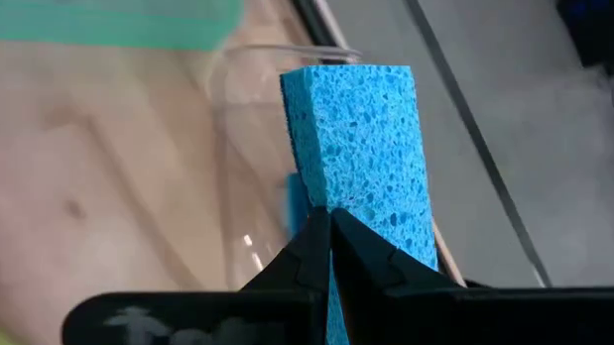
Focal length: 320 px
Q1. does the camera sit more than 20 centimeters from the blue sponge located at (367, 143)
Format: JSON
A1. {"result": false}

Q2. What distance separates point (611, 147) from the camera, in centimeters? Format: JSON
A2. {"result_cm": 206.2}

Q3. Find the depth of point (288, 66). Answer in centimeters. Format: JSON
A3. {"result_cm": 35.1}

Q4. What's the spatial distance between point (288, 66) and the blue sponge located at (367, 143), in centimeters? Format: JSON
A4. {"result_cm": 26.1}

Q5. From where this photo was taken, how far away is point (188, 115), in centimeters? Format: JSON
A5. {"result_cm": 30.9}

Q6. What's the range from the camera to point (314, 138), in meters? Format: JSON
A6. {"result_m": 0.109}

